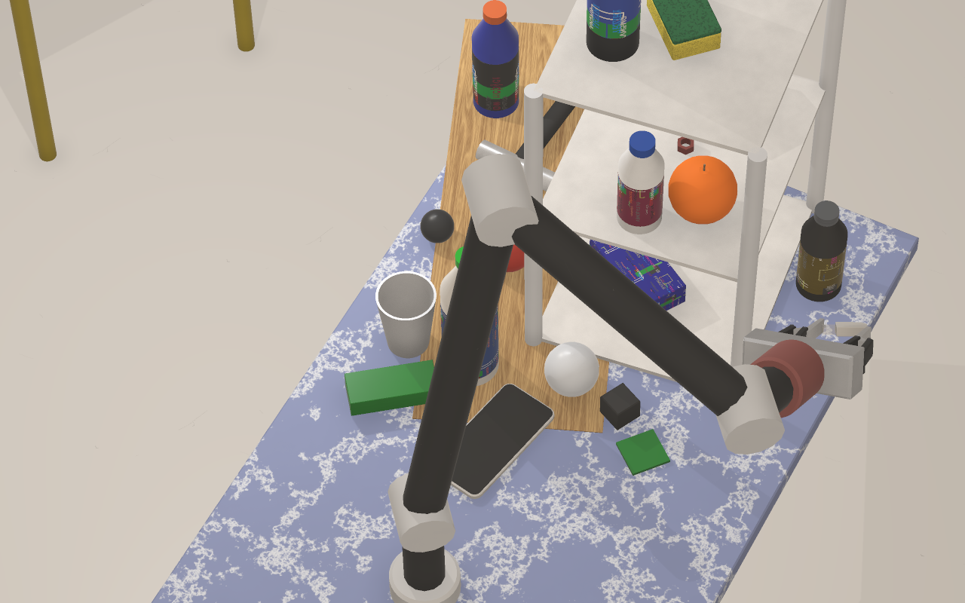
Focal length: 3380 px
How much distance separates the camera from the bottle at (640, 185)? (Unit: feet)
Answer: 12.7
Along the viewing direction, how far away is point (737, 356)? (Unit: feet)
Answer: 13.2
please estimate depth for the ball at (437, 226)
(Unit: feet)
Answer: 13.8
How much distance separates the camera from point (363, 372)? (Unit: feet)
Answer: 13.5
